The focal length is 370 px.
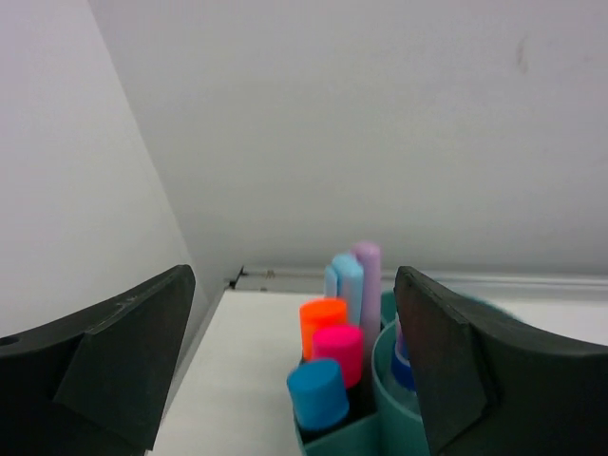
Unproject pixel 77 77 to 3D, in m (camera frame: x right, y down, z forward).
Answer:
(-0.208, -0.141, 0.333)

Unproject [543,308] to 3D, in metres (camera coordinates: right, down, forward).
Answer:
(0.221, 0.070, 0.342)

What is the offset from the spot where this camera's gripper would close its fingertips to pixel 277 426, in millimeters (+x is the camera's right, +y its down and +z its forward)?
(-16, 132, 134)

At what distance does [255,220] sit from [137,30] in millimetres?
228

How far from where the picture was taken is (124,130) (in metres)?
0.39

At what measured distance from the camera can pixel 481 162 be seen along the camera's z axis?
1.192ft

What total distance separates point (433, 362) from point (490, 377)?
33 mm

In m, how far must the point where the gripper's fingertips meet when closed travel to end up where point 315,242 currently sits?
0.30

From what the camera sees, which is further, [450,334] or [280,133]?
[280,133]

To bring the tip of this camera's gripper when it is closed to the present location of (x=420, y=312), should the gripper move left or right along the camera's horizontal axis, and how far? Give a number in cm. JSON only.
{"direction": "right", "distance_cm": 4.2}

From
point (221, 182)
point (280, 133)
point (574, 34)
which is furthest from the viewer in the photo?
point (221, 182)

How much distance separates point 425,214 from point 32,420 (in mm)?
388

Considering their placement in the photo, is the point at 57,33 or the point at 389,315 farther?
the point at 57,33

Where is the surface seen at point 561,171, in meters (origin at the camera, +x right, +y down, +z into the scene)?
(0.246, -0.059, 0.353)

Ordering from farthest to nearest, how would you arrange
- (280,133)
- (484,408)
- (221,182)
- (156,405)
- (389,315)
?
(221,182) → (280,133) → (389,315) → (156,405) → (484,408)

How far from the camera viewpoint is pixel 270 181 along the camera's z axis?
41.9 centimetres

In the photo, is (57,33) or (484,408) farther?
(57,33)

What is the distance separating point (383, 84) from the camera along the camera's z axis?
338mm

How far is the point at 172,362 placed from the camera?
0.425 ft

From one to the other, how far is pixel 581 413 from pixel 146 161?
0.44m

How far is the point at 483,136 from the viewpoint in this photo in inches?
13.71

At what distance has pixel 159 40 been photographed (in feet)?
1.16

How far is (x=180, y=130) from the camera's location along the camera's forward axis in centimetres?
40.4

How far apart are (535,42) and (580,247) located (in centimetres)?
22.4

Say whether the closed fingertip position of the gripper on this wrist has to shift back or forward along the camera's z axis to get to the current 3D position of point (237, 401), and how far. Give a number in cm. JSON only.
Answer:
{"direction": "forward", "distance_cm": 15.6}

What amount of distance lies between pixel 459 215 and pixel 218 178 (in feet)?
0.89

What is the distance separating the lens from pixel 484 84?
32.3 centimetres
